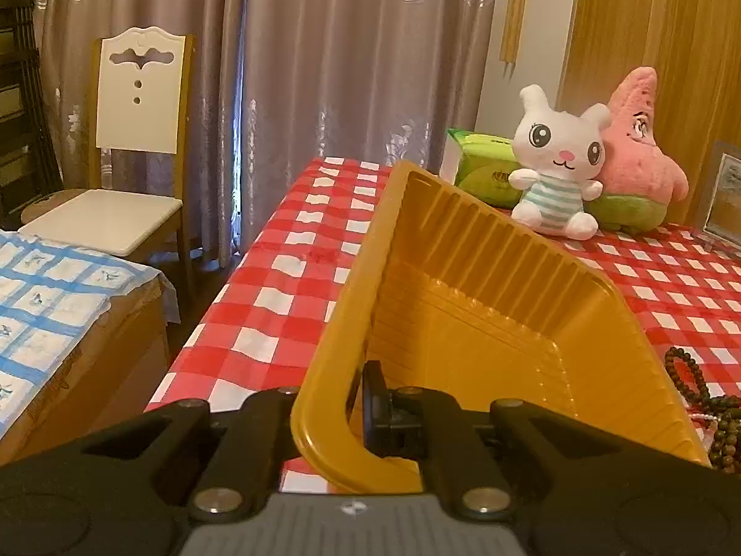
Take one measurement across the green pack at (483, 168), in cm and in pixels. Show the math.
Physical size ~ 8.1 cm
Edge pixels: (456, 169), (518, 168)
Size in pixels = sqrt((518 - 456)**2 + (169 - 168)**2) = 62 px
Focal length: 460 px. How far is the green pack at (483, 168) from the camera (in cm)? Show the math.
Distance = focal length * physical size / size in pixels = 460 * 8.1 / 62 = 60.1 cm
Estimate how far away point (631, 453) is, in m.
0.064
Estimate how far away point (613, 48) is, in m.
0.566
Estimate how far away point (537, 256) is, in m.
0.328
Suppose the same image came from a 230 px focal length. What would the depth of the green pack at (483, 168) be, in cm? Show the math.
Distance = focal length * physical size / size in pixels = 230 * 8.1 / 62 = 30.0 cm
